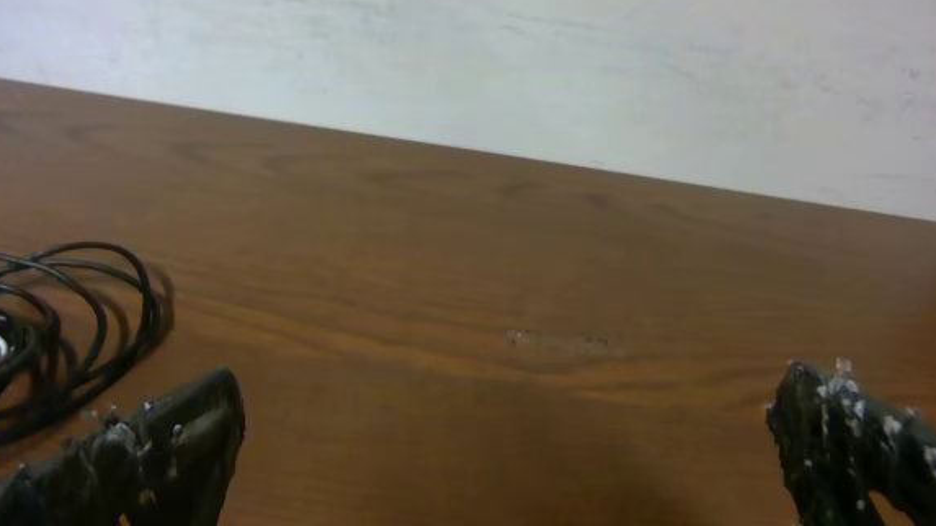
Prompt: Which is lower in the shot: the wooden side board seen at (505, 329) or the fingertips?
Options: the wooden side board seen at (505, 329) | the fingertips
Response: the fingertips

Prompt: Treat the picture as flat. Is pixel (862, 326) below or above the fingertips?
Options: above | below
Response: above

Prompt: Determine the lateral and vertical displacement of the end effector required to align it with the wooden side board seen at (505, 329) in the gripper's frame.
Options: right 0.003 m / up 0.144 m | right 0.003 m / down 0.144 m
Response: right 0.003 m / down 0.144 m

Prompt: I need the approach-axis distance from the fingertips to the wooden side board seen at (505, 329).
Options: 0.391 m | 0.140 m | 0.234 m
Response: 0.234 m

